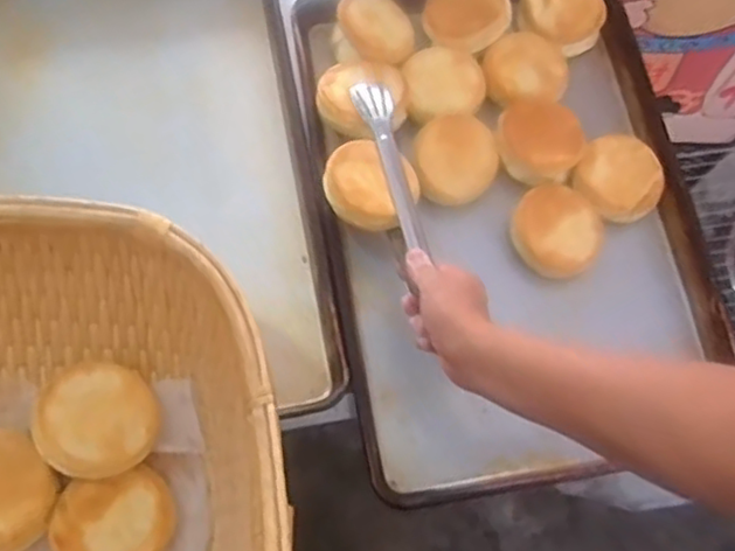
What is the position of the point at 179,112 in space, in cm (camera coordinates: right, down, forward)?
(-21.9, -19.0, 87.5)

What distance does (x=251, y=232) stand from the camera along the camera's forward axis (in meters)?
0.838

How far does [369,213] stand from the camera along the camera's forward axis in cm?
74.7

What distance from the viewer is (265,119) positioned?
35.18 inches

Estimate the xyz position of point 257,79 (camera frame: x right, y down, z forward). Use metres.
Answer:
(-0.132, -0.236, 0.905)

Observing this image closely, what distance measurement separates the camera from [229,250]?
82.7 centimetres

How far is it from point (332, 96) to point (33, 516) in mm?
506

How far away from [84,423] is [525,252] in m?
0.476

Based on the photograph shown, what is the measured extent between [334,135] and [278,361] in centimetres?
26.4

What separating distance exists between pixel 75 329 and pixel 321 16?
19.41 inches

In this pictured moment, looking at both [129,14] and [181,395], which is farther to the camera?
[129,14]

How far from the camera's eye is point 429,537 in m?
1.496

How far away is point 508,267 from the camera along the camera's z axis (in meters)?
0.872

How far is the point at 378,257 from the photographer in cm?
83.6

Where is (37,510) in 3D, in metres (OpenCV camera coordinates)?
(-0.276, 0.198, 0.626)

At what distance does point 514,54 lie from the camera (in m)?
0.889

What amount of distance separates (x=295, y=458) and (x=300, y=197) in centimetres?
82.2

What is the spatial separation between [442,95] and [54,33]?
1.528ft

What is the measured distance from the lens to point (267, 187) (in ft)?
2.848

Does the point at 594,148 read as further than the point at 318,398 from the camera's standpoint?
Yes

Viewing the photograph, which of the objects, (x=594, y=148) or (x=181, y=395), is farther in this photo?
(x=594, y=148)

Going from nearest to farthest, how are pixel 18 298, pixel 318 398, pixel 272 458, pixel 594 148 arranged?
pixel 272 458 → pixel 18 298 → pixel 318 398 → pixel 594 148

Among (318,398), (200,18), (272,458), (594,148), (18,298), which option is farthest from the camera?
(200,18)
